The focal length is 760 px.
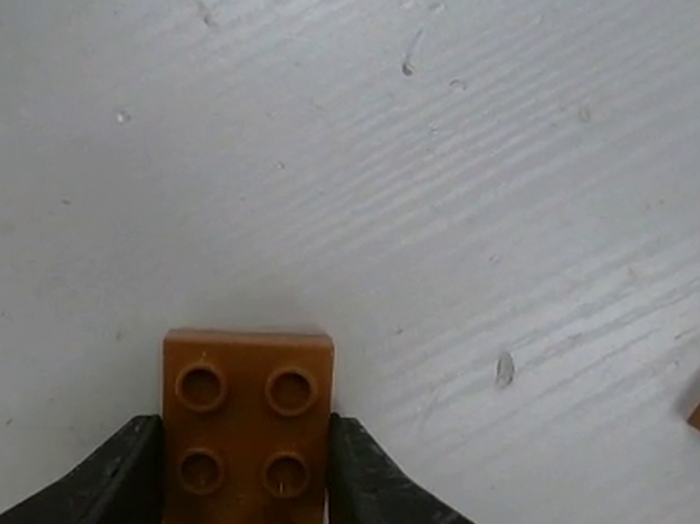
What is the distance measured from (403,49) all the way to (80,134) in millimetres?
60

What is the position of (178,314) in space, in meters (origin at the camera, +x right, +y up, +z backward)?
(-0.033, -0.010, -0.143)

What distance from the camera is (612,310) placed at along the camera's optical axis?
151 millimetres

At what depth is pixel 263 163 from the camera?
0.142m

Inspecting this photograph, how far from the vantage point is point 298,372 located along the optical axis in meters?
0.134

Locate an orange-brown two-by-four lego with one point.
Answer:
(248, 488)

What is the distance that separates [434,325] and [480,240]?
0.060 ft

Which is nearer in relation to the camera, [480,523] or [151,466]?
[151,466]

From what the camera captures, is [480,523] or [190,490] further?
[480,523]

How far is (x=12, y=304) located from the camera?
140 mm

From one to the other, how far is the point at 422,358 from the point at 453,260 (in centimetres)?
2.0

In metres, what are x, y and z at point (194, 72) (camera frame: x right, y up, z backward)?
(-0.028, 0.034, -0.139)

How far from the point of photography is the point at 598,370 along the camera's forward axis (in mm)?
152

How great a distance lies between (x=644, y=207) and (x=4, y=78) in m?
0.120

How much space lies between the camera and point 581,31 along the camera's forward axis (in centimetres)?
14.4

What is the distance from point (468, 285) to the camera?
14.8 centimetres

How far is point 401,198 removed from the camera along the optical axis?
0.475 ft
